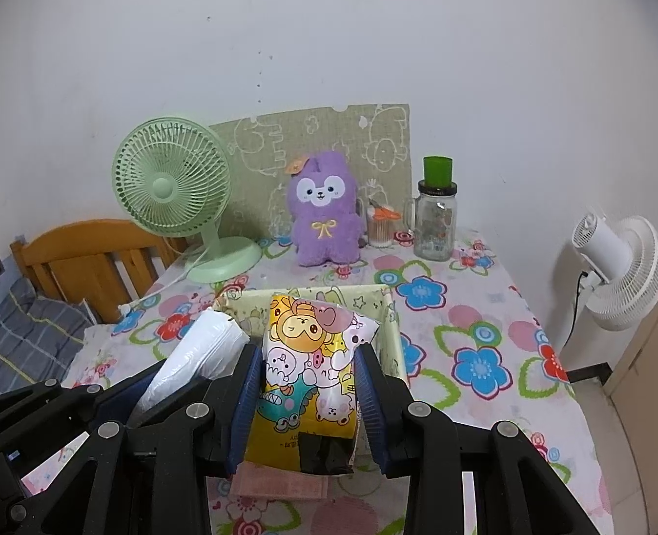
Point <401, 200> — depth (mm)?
approximately 630 mm
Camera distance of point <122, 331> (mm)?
approximately 432 mm
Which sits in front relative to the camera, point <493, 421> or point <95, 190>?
point <493, 421>
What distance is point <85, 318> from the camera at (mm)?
approximately 775 mm
